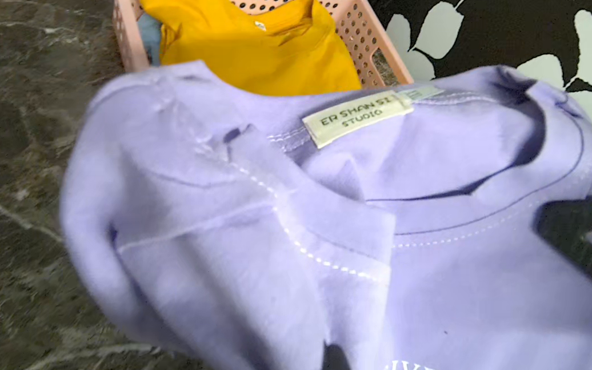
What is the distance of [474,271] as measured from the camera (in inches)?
6.34

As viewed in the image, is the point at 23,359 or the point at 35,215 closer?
the point at 23,359

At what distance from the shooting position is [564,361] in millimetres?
167

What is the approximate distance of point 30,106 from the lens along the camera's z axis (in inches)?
13.06

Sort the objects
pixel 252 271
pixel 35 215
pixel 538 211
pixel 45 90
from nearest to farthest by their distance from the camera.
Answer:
pixel 252 271 → pixel 538 211 → pixel 35 215 → pixel 45 90

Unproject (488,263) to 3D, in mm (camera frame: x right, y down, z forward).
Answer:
(78, 29, 161)

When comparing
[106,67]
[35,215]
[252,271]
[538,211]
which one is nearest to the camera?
[252,271]

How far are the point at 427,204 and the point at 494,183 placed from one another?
0.03 m

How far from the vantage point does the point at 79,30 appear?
0.39m

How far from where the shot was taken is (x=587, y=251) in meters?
0.15

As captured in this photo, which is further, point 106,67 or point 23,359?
point 106,67

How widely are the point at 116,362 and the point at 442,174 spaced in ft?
0.86

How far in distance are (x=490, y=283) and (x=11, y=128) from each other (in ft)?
1.19

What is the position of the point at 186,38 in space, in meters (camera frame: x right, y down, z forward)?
(-0.113, -0.143, 0.383)

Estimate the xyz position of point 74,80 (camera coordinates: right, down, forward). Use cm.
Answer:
(-21.2, -9.5, 36.1)

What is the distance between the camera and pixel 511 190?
156 mm

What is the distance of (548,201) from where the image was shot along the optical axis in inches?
6.15

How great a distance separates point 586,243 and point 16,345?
0.33 metres

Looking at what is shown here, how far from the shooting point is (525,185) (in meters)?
0.16

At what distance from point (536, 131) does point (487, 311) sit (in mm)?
74

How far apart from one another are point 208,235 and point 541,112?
0.15 m

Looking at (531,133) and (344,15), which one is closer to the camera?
(531,133)

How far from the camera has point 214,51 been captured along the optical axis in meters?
0.40
